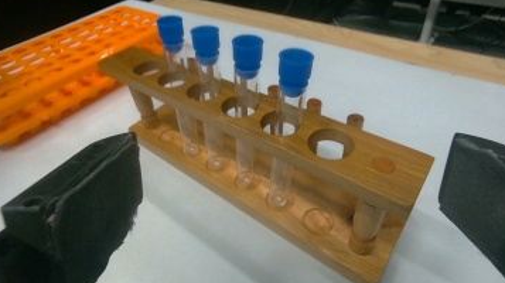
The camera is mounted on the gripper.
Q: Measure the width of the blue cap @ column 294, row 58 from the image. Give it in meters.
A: Something like 0.014 meters.
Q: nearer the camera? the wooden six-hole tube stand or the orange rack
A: The nearer one is the wooden six-hole tube stand.
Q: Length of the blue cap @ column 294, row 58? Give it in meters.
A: I make the blue cap @ column 294, row 58 about 0.022 meters.
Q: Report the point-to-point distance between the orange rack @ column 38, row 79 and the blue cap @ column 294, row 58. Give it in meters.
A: Best guess: 0.297 meters.
